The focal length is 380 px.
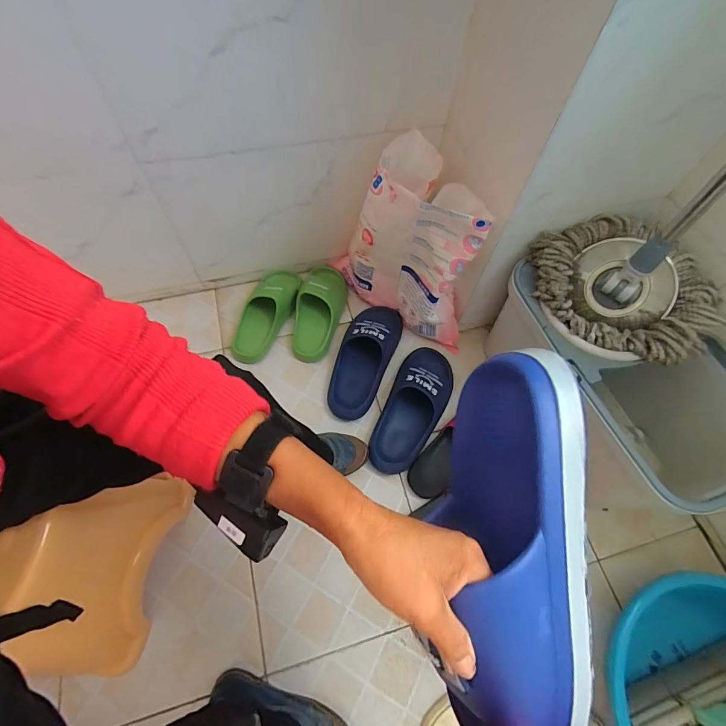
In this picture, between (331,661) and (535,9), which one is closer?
(535,9)

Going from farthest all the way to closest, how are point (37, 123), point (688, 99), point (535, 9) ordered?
point (37, 123) > point (688, 99) > point (535, 9)

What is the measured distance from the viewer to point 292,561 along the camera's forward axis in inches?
26.97

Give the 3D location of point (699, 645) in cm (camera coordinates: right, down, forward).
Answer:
(55.4, 46.5, 62.0)

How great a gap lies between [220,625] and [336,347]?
55.9cm

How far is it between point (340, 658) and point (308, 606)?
3.61 inches

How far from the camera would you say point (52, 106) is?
1.800 feet

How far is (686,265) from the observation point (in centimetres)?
59.5

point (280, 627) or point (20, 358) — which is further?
point (280, 627)

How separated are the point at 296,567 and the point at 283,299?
0.544 metres

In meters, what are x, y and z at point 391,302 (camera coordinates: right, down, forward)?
(0.065, -0.138, 0.861)

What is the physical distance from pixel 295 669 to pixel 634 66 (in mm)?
957

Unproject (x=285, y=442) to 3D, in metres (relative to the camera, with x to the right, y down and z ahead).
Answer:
(-0.054, 0.055, 0.262)

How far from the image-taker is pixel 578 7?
1.255 feet

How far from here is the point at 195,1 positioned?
573mm

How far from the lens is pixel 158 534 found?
0.652 metres

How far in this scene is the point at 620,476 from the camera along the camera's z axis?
0.632 metres

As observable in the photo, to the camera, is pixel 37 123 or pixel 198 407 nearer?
pixel 198 407

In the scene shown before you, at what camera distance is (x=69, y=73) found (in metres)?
0.519

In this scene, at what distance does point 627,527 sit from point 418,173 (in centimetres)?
77.8

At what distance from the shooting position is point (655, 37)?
425mm

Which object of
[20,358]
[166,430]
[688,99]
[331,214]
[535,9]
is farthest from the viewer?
[331,214]

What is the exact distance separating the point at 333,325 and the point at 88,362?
661mm
